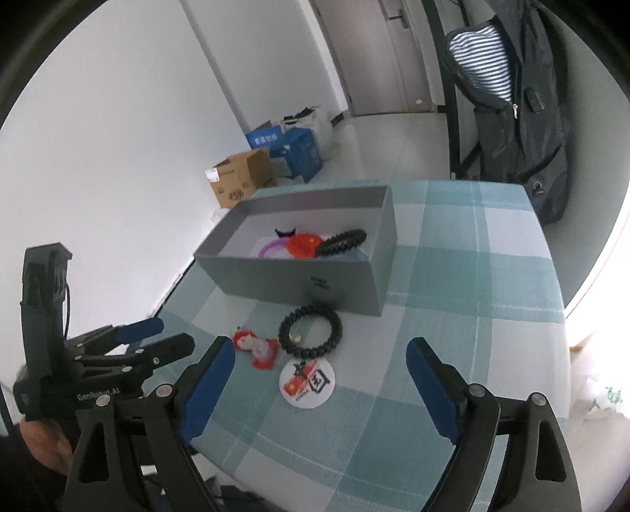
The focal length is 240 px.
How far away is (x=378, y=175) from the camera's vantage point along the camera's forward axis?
115.9 centimetres

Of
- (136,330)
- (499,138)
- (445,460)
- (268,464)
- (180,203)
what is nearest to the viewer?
(445,460)

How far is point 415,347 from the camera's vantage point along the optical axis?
9.7 cm

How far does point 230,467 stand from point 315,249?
0.699ft

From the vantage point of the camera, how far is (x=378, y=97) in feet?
6.067

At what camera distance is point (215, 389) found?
81mm

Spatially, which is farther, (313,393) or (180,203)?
(180,203)

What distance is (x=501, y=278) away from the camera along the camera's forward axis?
0.167 metres

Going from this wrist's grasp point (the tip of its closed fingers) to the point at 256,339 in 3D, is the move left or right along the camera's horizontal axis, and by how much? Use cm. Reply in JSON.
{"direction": "left", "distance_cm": 5.4}

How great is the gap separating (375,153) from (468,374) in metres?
1.482

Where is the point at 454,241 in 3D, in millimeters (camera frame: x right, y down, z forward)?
(130, -31, 213)

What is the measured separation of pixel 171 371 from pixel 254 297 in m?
0.125

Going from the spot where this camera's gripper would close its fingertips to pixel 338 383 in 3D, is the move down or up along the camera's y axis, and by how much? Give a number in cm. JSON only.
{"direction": "down", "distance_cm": 4.2}

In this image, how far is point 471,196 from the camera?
0.247 meters

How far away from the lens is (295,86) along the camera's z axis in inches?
56.76

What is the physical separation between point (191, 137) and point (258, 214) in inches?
38.61

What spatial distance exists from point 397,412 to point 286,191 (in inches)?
14.09

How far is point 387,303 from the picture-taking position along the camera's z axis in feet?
0.634

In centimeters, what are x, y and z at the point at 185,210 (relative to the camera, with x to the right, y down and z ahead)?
(-62.4, -28.9, 96.1)

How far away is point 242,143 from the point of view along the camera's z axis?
1154 millimetres

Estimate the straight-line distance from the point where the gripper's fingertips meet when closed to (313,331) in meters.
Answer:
0.070

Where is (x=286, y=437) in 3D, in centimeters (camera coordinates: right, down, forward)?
(-2.5, 11.6, 14.2)

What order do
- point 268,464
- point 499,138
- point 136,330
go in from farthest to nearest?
point 499,138 → point 136,330 → point 268,464

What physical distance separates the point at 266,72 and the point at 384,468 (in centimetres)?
184.3

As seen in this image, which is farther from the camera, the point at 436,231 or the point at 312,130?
the point at 312,130

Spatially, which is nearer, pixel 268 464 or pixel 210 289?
pixel 268 464

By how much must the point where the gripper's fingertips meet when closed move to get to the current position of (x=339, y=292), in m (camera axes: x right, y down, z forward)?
(0.012, -0.022, 0.051)
